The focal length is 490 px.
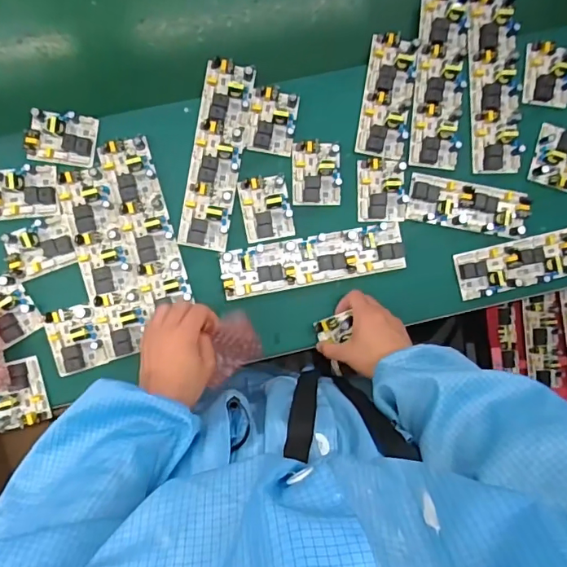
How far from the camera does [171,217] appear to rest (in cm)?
62.8

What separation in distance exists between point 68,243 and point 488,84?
1.936 feet

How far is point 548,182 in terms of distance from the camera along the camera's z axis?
670 millimetres

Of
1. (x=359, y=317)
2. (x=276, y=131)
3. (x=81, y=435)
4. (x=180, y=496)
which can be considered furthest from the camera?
(x=276, y=131)

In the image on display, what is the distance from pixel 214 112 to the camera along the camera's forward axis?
24.43 inches

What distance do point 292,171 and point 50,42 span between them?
0.366 metres

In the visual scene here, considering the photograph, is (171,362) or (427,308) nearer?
(171,362)

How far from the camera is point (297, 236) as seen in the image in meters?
0.636

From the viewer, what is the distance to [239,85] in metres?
0.623

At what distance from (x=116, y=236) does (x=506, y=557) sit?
0.530 meters

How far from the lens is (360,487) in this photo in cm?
31.7

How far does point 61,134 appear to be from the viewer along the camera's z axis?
61.2 centimetres

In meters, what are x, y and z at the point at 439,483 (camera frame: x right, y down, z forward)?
(0.104, 0.133, 0.324)

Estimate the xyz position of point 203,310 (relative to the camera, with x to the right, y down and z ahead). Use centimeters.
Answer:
(-8.9, 3.0, 53.6)

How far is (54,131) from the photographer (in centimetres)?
61.1

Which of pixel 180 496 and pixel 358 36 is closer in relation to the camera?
pixel 180 496

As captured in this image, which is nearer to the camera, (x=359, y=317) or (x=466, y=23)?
(x=359, y=317)

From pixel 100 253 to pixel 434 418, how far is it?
0.438 meters

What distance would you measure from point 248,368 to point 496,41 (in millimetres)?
563

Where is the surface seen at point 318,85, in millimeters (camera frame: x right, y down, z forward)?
(49, -273, 670)

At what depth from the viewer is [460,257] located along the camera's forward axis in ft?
2.153

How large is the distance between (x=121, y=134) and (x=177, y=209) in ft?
0.400

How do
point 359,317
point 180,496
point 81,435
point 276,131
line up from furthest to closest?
point 276,131 > point 359,317 > point 81,435 > point 180,496
